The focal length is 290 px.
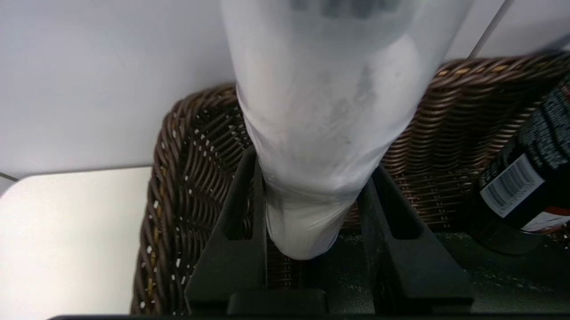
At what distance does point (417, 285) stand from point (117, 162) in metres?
0.29

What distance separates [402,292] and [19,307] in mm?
316

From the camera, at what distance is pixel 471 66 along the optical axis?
0.16m

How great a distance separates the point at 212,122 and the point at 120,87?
0.217 ft

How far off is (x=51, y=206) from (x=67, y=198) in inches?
0.62

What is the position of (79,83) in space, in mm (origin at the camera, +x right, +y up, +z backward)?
(-131, 50, -182)

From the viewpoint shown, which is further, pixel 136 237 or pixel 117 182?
pixel 117 182

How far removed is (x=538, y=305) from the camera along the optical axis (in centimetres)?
15.7

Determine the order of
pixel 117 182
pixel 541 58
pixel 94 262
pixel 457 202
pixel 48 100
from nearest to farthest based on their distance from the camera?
pixel 541 58, pixel 48 100, pixel 457 202, pixel 94 262, pixel 117 182

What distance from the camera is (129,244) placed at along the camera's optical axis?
9.94 inches

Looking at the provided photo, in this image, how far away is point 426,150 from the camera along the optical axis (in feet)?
0.72

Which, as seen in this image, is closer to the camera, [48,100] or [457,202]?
[48,100]

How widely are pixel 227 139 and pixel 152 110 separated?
62 millimetres

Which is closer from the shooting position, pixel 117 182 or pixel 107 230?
pixel 107 230

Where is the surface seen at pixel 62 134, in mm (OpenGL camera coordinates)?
(-181, 22, -232)

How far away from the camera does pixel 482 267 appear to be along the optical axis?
17.3 centimetres

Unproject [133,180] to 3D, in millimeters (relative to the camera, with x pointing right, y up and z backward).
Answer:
(-149, -18, -282)

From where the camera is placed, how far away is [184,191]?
0.541 feet

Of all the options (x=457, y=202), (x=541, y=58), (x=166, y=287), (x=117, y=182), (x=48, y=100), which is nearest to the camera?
(x=166, y=287)

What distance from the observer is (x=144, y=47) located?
0.519 ft

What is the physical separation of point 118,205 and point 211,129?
153mm

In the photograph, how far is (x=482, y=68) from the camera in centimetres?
16.2

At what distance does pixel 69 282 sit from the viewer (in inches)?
9.57
